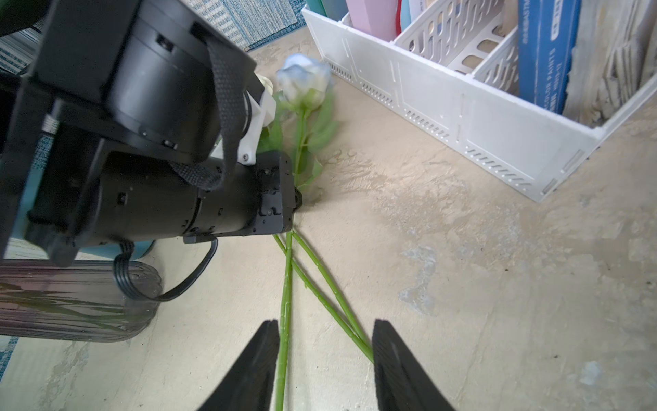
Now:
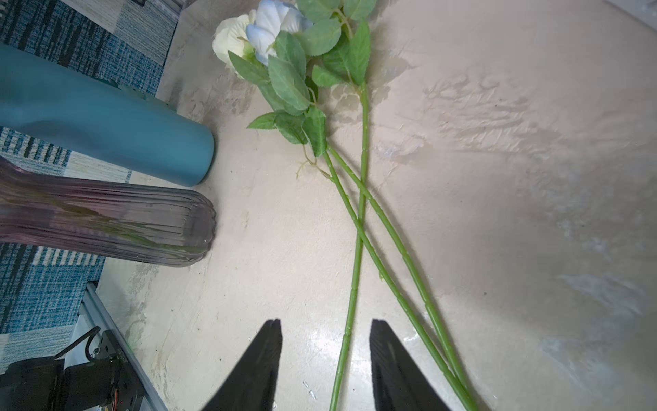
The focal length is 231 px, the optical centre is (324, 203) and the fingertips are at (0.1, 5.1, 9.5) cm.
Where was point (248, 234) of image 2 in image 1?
[196, 289]
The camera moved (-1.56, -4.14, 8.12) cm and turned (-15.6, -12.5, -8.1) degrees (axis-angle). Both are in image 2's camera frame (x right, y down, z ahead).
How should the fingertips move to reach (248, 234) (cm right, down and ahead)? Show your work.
Match in image 1: (196, 289)
Lens distortion: small, but non-square pixels can throw off triangulation
Depth by eye ≈ 29.7 cm
Right of the camera ≈ -9.8 cm
Down from the camera ≈ 3.6 cm
Offset = (right, down, depth) - fingertips = (-9.8, 3.6, 29.7) - (0.1, 5.1, 9.5) = (-9.9, -1.5, 20.2) cm
Between the fingers? no
